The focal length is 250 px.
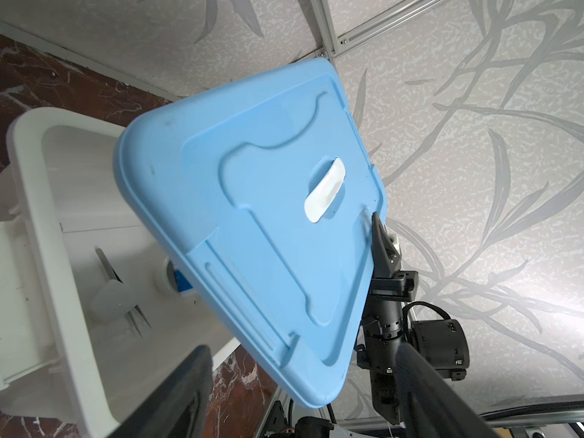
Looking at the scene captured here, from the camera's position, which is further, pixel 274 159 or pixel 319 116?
pixel 319 116

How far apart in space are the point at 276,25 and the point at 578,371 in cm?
108.2

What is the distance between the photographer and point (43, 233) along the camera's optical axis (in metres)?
0.16

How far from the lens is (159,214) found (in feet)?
0.43

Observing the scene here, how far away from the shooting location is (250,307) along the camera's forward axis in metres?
0.16

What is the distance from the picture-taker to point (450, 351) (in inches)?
11.82

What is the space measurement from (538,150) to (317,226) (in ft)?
2.22

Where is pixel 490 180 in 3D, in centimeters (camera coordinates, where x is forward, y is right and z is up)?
(59.9, 50.6, 9.2)

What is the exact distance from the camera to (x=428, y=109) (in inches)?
24.36

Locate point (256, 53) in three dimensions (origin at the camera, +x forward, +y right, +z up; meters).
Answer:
(0.595, -0.085, 0.374)

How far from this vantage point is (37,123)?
17.8 cm

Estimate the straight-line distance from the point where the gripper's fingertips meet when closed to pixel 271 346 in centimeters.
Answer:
7.9

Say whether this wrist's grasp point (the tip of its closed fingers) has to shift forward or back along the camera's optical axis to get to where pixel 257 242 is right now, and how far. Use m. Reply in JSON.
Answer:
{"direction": "forward", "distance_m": 0.082}

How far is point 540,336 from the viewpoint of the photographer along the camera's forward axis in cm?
61.1

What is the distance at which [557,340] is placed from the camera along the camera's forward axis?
601mm

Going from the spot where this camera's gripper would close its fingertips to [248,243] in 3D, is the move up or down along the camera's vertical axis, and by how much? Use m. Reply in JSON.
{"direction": "up", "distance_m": 0.035}

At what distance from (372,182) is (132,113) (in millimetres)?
455

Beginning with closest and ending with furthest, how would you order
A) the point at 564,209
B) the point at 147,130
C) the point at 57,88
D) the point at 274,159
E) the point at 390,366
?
the point at 147,130 → the point at 274,159 → the point at 390,366 → the point at 57,88 → the point at 564,209

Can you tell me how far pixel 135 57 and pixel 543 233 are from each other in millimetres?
986

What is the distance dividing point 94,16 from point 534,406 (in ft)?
4.04

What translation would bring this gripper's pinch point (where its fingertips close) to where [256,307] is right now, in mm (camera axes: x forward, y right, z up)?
(69, -27, -4)

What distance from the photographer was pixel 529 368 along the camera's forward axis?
0.63 meters

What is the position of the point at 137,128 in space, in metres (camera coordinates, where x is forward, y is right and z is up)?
(0.131, -0.079, 0.044)

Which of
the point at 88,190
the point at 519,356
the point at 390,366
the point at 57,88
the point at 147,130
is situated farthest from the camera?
the point at 519,356

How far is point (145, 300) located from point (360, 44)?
72.9 cm

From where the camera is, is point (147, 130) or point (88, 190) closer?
point (147, 130)

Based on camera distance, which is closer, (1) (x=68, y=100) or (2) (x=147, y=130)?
(2) (x=147, y=130)
